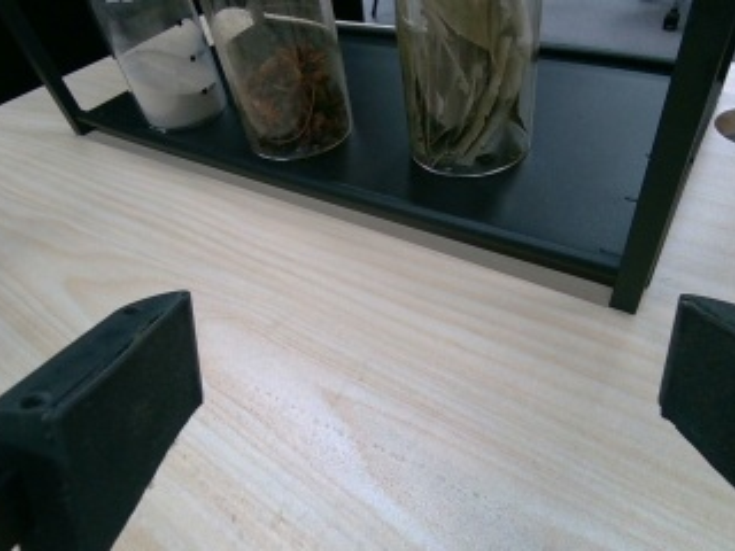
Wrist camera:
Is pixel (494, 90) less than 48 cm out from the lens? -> yep
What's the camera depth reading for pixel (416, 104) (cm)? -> The camera is 24.5 cm from pixel (416, 104).
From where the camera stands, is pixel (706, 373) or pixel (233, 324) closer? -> Should be pixel (706, 373).
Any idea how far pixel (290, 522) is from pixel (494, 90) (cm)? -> Straight line: 19.3 cm.
